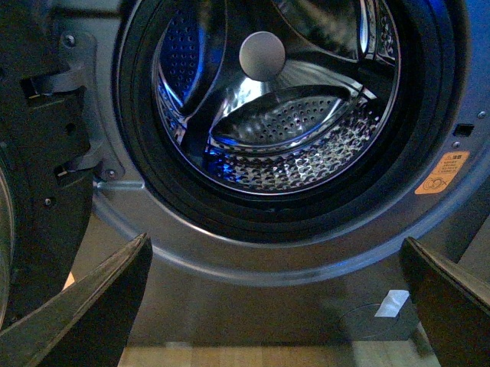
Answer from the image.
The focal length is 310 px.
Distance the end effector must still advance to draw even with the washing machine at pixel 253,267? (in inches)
10.3 inches
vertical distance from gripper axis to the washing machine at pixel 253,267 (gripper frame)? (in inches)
Down: 10.5 inches
